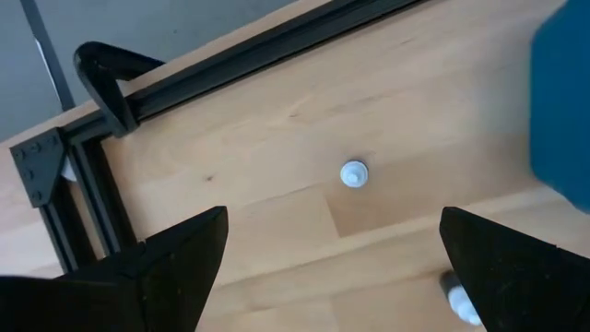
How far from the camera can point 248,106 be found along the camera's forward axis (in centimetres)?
24.2

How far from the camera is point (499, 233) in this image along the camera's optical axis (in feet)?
0.261

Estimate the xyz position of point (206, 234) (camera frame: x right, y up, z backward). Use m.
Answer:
(-0.027, -0.019, -0.088)

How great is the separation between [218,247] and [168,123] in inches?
7.58

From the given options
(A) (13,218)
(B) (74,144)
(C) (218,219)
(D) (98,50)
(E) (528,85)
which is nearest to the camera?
(C) (218,219)

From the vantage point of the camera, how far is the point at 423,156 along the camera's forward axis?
0.222m

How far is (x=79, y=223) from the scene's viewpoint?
27.4cm

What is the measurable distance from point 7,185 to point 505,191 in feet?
1.441

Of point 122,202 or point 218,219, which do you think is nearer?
point 218,219

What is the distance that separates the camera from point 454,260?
8.7 cm

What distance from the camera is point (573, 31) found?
5.80 inches

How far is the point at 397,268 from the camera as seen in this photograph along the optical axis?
236mm

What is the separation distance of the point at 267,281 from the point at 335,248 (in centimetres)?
6.7

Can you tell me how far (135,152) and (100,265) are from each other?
0.755 feet

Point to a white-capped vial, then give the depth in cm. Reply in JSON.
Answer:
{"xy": [353, 173], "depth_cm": 20.0}

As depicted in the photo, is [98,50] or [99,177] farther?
[99,177]

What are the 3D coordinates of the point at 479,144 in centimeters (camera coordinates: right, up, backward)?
(13.1, 1.8, -21.3)

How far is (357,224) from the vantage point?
0.238 meters
